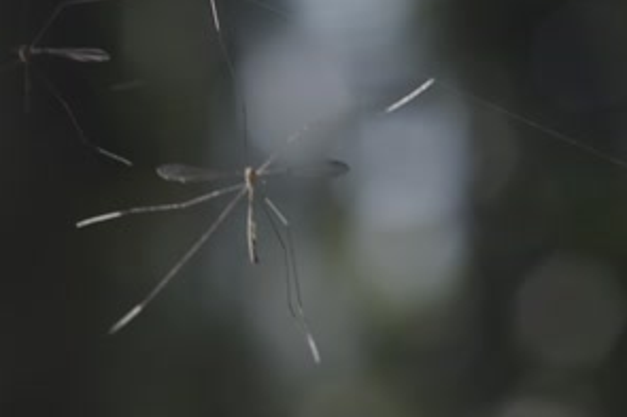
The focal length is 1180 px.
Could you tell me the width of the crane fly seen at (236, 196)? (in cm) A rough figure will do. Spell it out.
Four centimetres

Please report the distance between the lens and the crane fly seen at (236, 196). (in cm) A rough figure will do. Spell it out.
Sixteen centimetres

